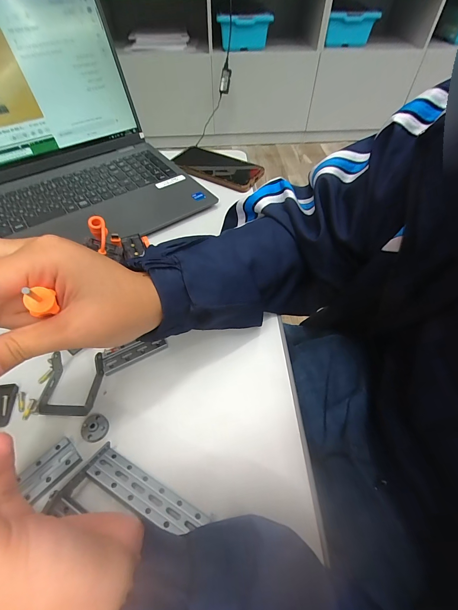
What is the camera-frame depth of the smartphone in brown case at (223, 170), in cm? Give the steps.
Edges: (175, 156), (257, 181)
True size across the line of sight ≈ 15.2 cm
Size in pixels = sqrt((257 - 175)^2 + (181 - 156)^2) = 86 px
Focal length ≈ 290 px
Depth = focal length * true size / size in pixels = 290 * 15.2 / 86 = 51.3 cm
